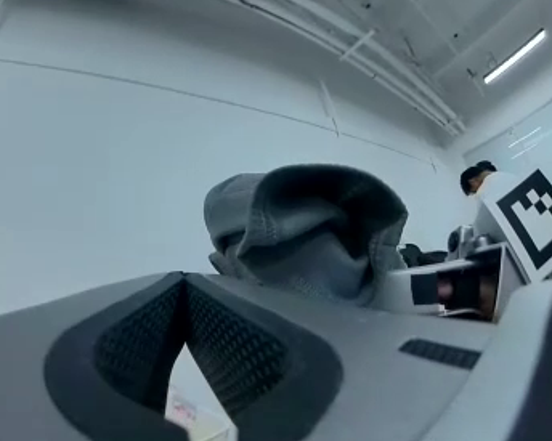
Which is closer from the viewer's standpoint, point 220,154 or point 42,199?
point 42,199

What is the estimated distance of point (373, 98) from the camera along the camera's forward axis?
3038 mm

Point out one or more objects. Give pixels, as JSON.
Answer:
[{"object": "grey cloth", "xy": [315, 220]}]

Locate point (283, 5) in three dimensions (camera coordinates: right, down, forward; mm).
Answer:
(179, -1524, 1386)

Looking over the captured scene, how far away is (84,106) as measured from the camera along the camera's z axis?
811mm

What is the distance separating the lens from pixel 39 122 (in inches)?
25.99

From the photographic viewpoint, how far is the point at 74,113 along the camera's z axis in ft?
2.549

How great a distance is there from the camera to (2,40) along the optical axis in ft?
1.624

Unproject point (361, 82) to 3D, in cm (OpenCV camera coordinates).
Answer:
(125.6, -173.4, 301.7)

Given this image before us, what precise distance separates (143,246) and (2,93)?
40.48 inches

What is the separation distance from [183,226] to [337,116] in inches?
72.74

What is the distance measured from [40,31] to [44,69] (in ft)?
1.213

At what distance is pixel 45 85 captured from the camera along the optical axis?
2.231 ft

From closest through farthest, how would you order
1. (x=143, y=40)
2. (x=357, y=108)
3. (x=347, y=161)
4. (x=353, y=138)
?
(x=143, y=40)
(x=347, y=161)
(x=353, y=138)
(x=357, y=108)

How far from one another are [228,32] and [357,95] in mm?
1722

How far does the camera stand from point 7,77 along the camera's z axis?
21.13 inches

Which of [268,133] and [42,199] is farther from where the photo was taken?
[268,133]

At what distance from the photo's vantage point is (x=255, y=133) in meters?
1.489
